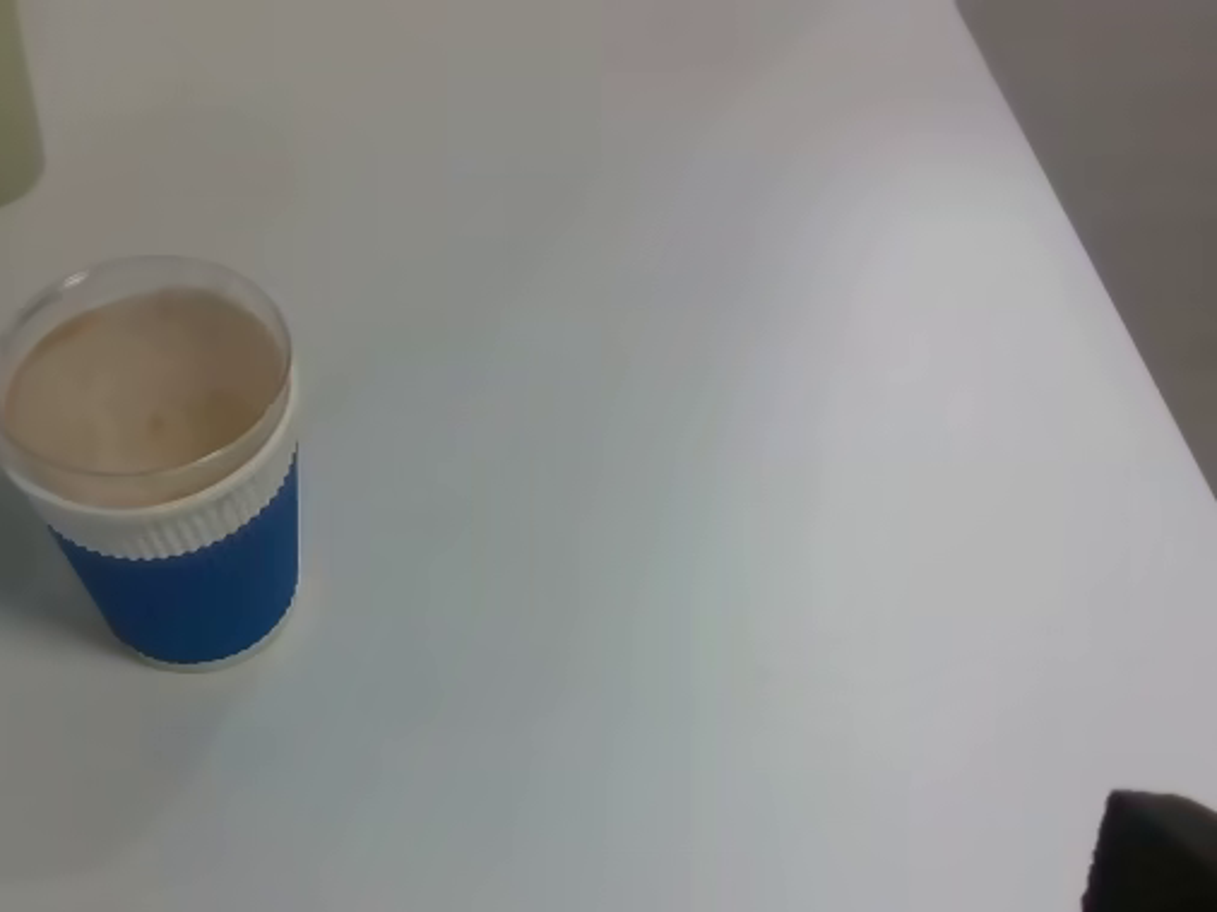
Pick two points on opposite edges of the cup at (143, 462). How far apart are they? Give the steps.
Real size ≈ 10.6 cm
Edge pixels: (143, 258), (143, 658)
Apparent size = 658 - 258 = 400 px
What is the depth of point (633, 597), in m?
0.412
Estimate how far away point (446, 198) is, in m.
0.524
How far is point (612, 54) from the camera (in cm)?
57.6
